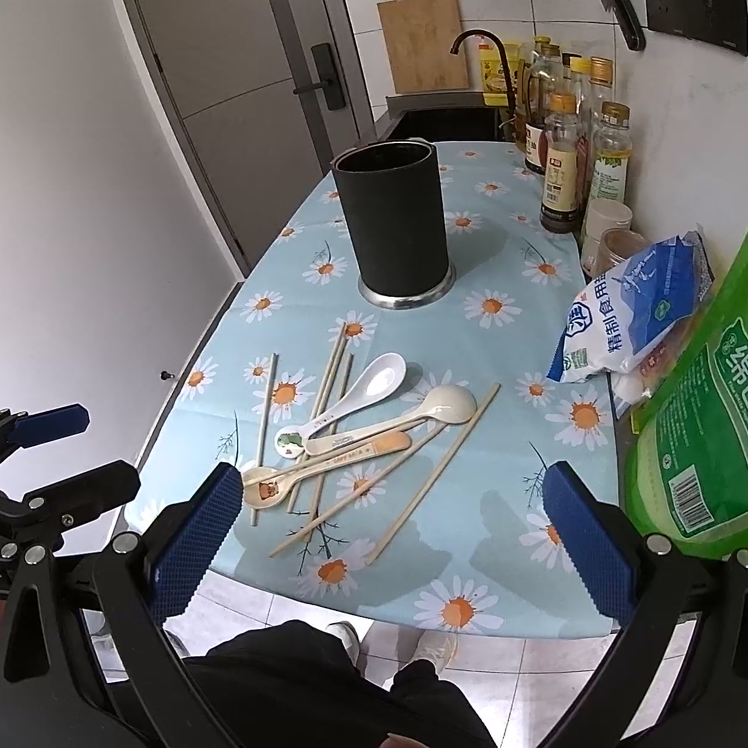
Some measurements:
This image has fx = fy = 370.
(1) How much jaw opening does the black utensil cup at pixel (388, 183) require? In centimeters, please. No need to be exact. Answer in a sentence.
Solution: For the black utensil cup at pixel (388, 183), the width is 10 cm.
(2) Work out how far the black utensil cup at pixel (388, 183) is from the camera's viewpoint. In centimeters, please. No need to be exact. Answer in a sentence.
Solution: The black utensil cup at pixel (388, 183) sits 31 cm from the camera.
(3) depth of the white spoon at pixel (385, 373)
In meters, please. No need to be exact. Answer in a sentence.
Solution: The white spoon at pixel (385, 373) appears at a camera distance of 0.34 m.
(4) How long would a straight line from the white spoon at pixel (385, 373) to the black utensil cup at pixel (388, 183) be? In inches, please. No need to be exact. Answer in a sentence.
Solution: Going straight from the white spoon at pixel (385, 373) to the black utensil cup at pixel (388, 183) covers 7 in.
